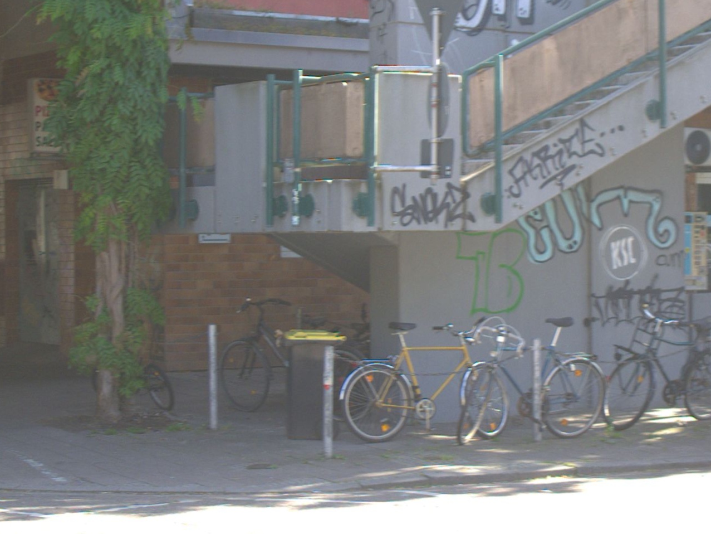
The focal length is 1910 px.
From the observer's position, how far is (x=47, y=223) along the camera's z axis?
81.8 feet

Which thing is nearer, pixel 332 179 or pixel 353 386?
pixel 353 386

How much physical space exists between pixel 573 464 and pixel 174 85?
16.5ft

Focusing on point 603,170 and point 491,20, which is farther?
point 491,20

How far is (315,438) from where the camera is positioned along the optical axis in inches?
644

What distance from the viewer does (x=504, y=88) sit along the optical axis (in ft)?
53.4

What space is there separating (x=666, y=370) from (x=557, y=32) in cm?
344

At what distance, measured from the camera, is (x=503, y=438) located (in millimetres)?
16649

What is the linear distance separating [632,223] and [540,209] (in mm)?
2667

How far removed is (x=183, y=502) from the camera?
1343 cm

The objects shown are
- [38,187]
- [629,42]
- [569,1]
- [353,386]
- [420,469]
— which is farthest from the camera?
[38,187]

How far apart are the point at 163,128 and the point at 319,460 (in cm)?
356

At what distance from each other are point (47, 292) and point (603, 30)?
10500 mm

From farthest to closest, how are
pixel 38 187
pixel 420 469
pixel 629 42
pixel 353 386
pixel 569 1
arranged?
pixel 38 187, pixel 569 1, pixel 629 42, pixel 353 386, pixel 420 469

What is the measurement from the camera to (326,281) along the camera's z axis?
22.3 metres

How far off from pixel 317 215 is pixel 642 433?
3.76 meters

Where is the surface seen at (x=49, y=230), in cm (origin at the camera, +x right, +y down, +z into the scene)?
(-400, -47, 2490)

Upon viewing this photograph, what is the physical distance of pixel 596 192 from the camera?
18.7 m

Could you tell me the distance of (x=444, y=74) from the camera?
50.1 feet

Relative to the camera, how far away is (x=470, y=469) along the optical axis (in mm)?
14827

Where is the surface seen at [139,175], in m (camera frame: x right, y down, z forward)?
(-1.93, -0.81, 17.02)

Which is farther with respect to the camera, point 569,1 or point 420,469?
point 569,1

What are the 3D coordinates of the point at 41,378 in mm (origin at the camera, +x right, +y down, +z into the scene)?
(-3579, 1259, 21622)
